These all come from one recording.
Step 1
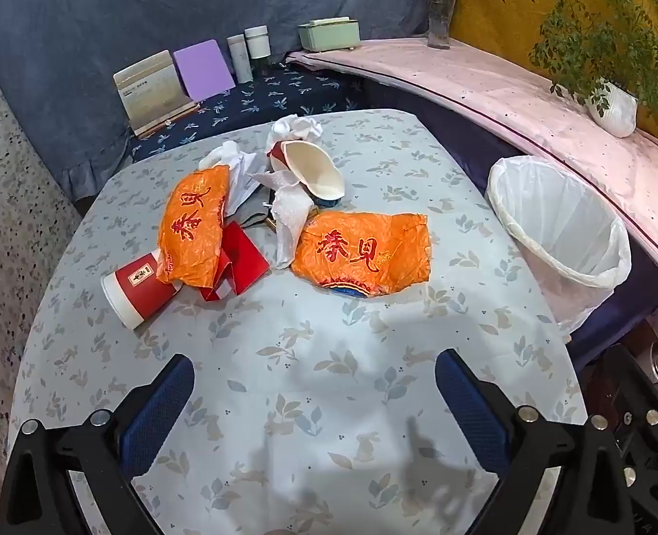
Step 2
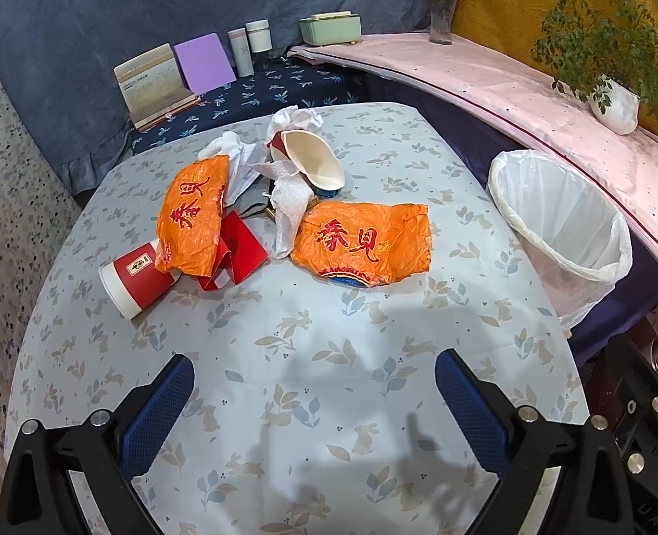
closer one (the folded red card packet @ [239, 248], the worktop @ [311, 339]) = worktop
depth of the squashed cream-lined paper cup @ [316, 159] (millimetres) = 293
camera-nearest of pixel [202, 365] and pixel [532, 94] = pixel [202, 365]
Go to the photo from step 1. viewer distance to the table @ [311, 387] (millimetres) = 221
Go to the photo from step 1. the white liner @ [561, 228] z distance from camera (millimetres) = 407
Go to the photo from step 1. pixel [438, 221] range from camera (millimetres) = 317
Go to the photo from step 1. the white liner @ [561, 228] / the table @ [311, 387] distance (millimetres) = 497
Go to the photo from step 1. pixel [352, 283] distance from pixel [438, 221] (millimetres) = 134
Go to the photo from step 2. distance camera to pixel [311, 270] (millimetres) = 275
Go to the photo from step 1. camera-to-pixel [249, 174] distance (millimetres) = 329
